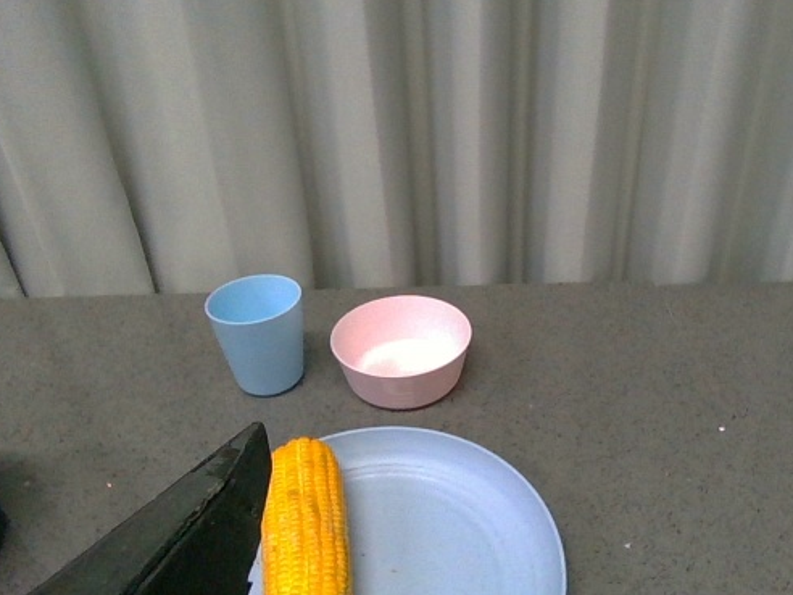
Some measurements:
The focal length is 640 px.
State whether the corn appears left or right of the gripper. left
Let me know the depth of the corn. Use m. Leave out the unit. 0.338
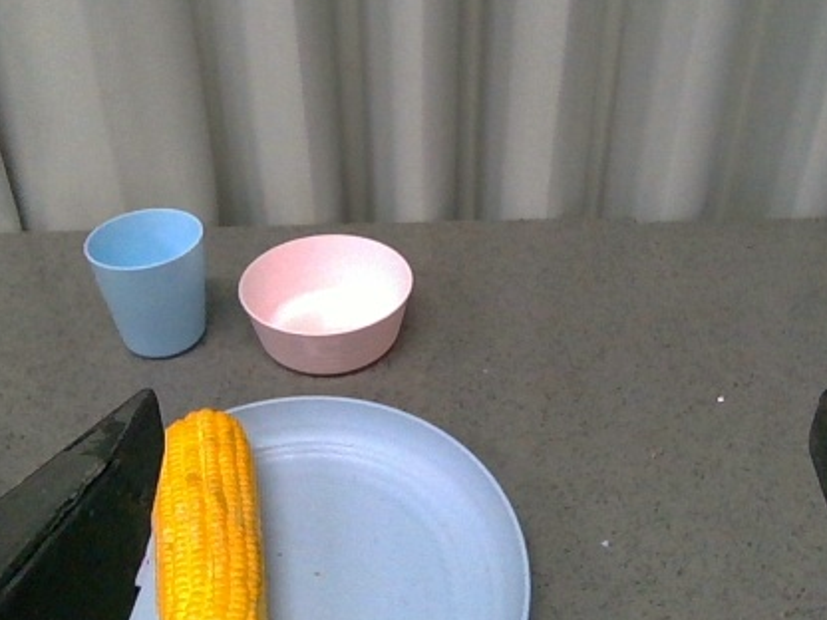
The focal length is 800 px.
State whether the corn appears left or right of the gripper. left
Let me know the depth of the corn. Use m. Leave out the unit. 0.354
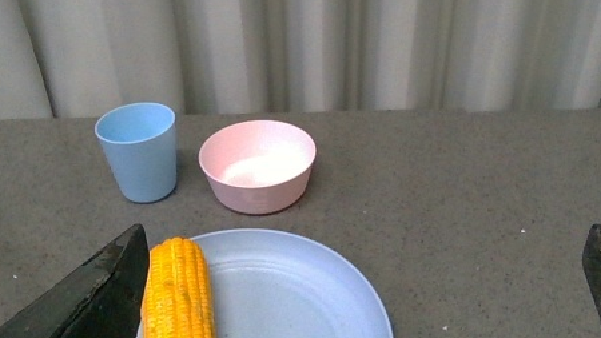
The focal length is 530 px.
State whether the corn appears left or right of the gripper. left
Let me know the depth of the corn. Use m. Leave out the unit. 0.350
